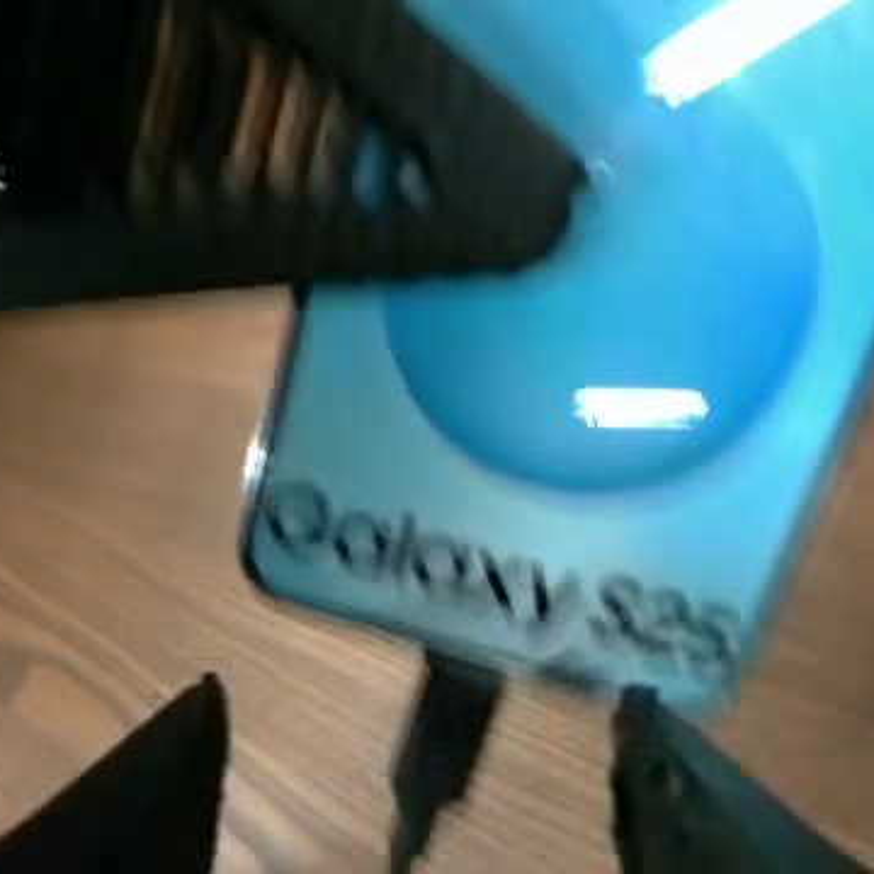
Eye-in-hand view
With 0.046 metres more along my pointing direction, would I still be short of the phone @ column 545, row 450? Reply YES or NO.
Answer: NO
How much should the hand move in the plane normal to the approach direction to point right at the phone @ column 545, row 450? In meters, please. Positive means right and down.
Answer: (0.016, -0.028)
